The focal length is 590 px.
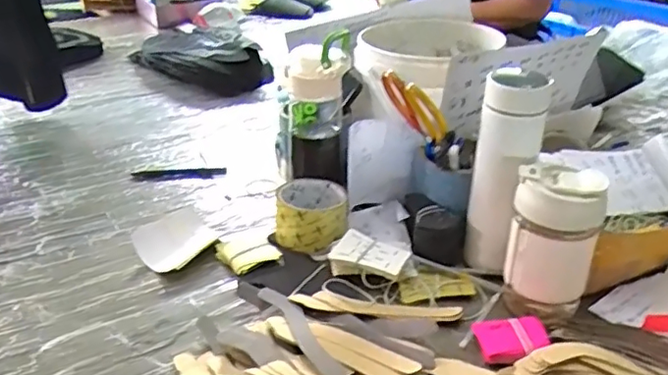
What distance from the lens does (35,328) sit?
60.0cm

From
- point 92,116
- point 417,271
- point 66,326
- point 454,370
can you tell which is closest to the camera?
point 454,370

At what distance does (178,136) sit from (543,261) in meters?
0.651

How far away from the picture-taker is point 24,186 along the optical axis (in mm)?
874

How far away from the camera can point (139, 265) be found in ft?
2.274

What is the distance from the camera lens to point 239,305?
0.628m

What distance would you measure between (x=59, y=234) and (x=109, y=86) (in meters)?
0.572

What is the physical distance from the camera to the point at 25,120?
111.9cm

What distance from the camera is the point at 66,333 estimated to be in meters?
0.594

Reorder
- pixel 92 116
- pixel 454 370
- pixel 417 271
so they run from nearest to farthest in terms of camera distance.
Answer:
pixel 454 370
pixel 417 271
pixel 92 116

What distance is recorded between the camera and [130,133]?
3.376ft

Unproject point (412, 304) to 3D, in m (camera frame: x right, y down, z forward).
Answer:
(0.083, 0.125, 0.631)

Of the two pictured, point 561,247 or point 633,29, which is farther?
point 633,29

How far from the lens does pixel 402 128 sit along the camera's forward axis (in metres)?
0.727

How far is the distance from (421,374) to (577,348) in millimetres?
148

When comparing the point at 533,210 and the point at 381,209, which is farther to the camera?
the point at 381,209

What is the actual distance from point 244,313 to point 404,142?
0.287 metres

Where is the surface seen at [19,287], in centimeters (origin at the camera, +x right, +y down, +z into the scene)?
(-35.0, 11.1, 66.0)

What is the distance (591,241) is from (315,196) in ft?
1.080

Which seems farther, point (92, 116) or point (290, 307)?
point (92, 116)

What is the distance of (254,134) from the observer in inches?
40.62

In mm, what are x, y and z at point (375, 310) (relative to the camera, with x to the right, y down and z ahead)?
(43, 128, 615)

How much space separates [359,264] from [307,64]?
23.7cm
